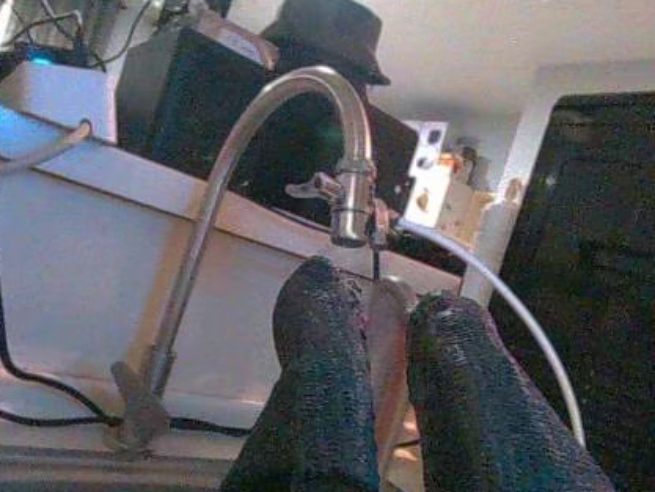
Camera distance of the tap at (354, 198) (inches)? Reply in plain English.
The range from the camera to the tap at (354, 198) is 15.9 in.

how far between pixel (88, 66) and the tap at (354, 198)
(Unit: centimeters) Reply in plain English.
The Euclidean distance from pixel (88, 66) to the tap at (354, 198) measures 22.8 cm.

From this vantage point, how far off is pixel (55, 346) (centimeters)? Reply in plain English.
From where the picture was taken, pixel (55, 346) is about 52.1 cm away.

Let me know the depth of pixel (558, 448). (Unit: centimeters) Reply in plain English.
The camera sees pixel (558, 448) at a depth of 6.3 cm.

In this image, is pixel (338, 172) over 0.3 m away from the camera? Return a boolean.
True

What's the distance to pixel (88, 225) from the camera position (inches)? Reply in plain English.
Pixel (88, 225) has a depth from the camera of 20.4 in.

